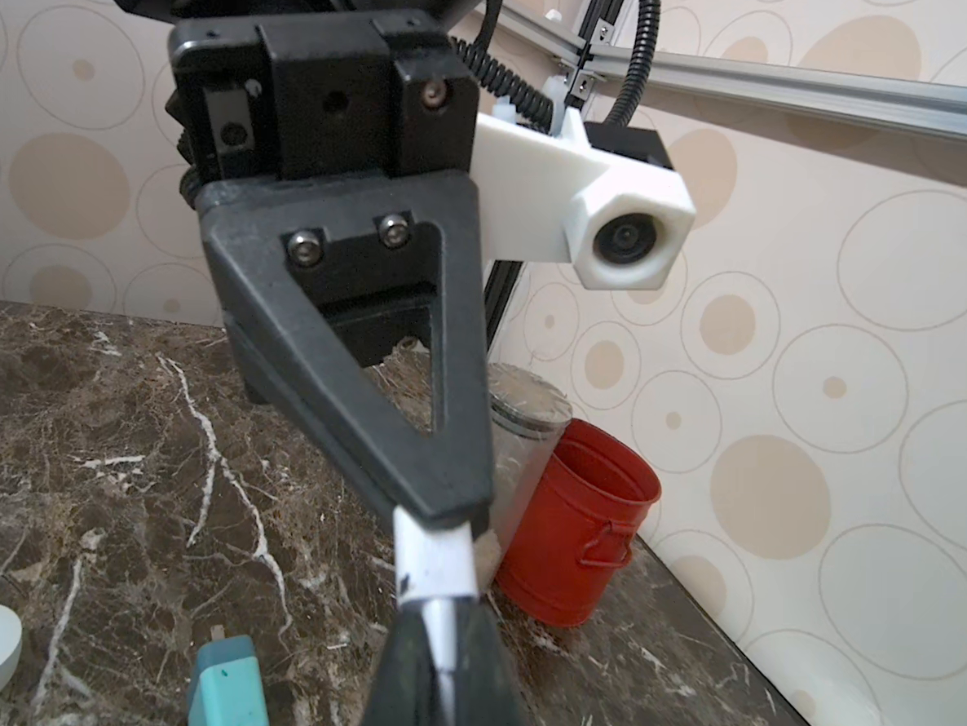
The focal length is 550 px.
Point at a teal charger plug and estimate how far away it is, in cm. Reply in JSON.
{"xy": [228, 719], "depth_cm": 24.3}
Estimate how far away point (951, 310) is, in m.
0.416
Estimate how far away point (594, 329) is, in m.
0.708
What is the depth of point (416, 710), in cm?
7.1
